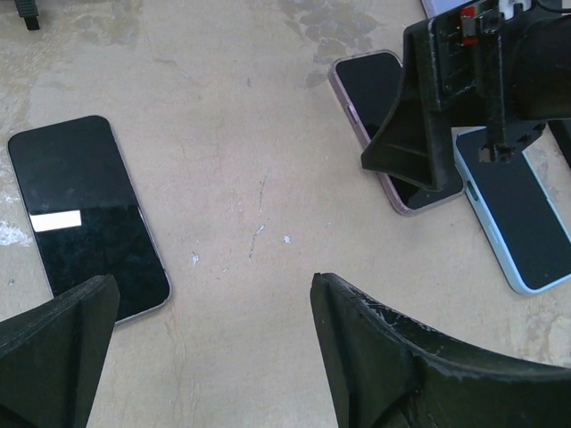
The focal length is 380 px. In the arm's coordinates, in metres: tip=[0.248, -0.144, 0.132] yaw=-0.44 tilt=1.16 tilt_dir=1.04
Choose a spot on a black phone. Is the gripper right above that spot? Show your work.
Black phone: pixel (92, 235)
Where the gripper would land: (185, 309)
Gap right in the picture ≈ -0.063 m
Gap up in the picture ≈ 0.045 m
Picture right, in the arm's axes = (cos(yaw), sin(yaw)) = (cos(-0.44), sin(-0.44)) = (0.905, -0.426)
Picture up, in the arm's axes = (-sin(yaw), cos(yaw)) = (0.426, 0.905)
Move = gap right × picture right + gap up × picture up = -0.063 × (0.905, -0.426) + 0.045 × (0.426, 0.905) = (-0.038, 0.068) m
Target = tip + move = (0.248, -0.144) + (-0.038, 0.068) = (0.210, -0.076) m
Distance to move = √((-0.038)² + 0.068²) = 0.078 m
Lined up (within 0.02 m)? 0.078 ≥ 0.02, so no
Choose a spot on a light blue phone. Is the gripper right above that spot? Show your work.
Light blue phone: pixel (515, 209)
Where the gripper would land: (185, 309)
Gap right in the picture ≈ 0.281 m
Gap up in the picture ≈ 0.088 m
Picture right, in the arm's axes = (cos(yaw), sin(yaw)) = (cos(-0.44), sin(-0.44)) = (0.905, -0.426)
Picture up, in the arm's axes = (-sin(yaw), cos(yaw)) = (0.426, 0.905)
Move = gap right × picture right + gap up × picture up = 0.281 × (0.905, -0.426) + 0.088 × (0.426, 0.905) = (0.292, -0.040) m
Target = tip + move = (0.248, -0.144) + (0.292, -0.040) = (0.540, -0.184) m
Distance to move = √(0.292² + (-0.040)²) = 0.295 m
Lined up (within 0.02 m)? 0.295 ≥ 0.02, so no
